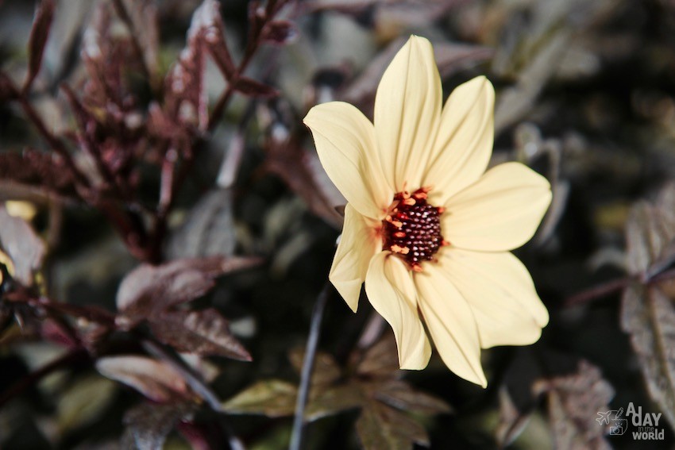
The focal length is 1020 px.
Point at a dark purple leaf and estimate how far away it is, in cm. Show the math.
Location: (171, 285)
Edges: (117, 304), (255, 258)
Span in pixels = sqrt((255 - 117)**2 + (304 - 258)**2) = 145 px
Actual span ~ 3.7 cm
Depth = focal length * actual span / span in pixels = 1020 * 3.7 / 145 = 26.0 cm
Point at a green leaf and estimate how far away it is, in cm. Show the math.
Location: (264, 399)
Edges: (222, 405), (297, 394)
Span in pixels = sqrt((297 - 222)**2 + (405 - 394)**2) = 76 px
Actual span ~ 2.0 cm
Depth = focal length * actual span / span in pixels = 1020 * 2.0 / 76 = 26.8 cm
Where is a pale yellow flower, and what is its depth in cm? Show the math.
Location: (433, 214)
Edges: (390, 64), (485, 383)
Span in pixels = sqrt((485 - 390)**2 + (383 - 64)**2) = 333 px
Actual span ~ 8.3 cm
Depth = focal length * actual span / span in pixels = 1020 * 8.3 / 333 = 25.4 cm
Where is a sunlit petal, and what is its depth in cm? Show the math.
Location: (408, 113)
Edges: (399, 190), (416, 36)
Span in pixels = sqrt((416 - 399)**2 + (190 - 36)**2) = 155 px
Actual span ~ 3.7 cm
Depth = focal length * actual span / span in pixels = 1020 * 3.7 / 155 = 24.3 cm
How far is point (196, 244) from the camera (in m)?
0.28
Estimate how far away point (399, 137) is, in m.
0.25
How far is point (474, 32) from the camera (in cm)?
38.5
